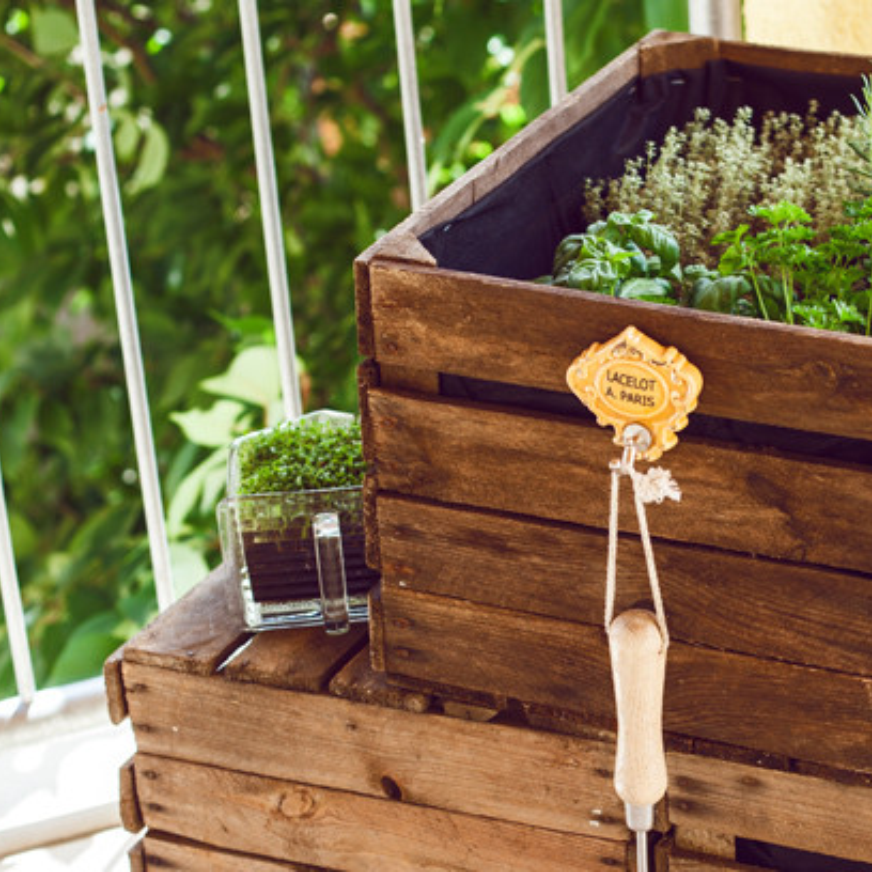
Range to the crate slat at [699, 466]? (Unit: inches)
Approximately 67.1 inches.
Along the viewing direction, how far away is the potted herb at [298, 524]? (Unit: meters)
Depth: 1.963 meters.
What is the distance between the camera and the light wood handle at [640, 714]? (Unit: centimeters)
It's roughly 173.6 centimeters from the lens.
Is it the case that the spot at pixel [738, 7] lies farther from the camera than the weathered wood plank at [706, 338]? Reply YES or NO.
YES.
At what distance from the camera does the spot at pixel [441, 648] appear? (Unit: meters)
It's 1.835 meters away.
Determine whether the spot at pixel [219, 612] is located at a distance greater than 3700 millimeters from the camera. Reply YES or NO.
NO.
